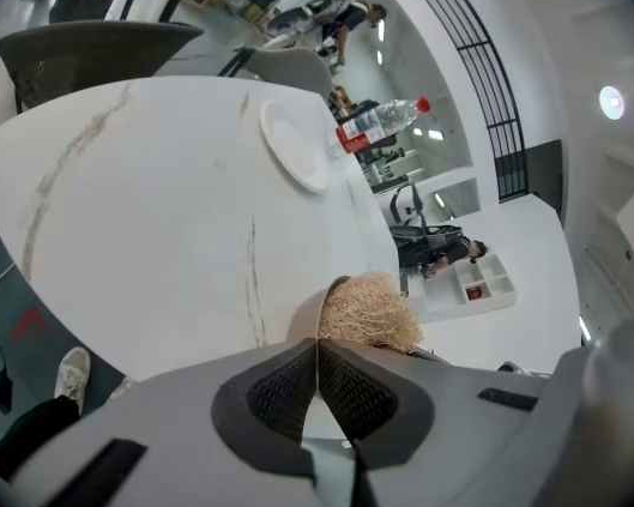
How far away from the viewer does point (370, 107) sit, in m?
about 1.499 metres
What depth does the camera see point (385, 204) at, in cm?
about 266.3 centimetres
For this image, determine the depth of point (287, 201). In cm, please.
about 19.5 centimetres
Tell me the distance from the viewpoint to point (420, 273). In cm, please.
about 207.8 centimetres
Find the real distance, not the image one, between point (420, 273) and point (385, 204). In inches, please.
about 47.2 inches
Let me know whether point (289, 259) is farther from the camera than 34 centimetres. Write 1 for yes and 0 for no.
0
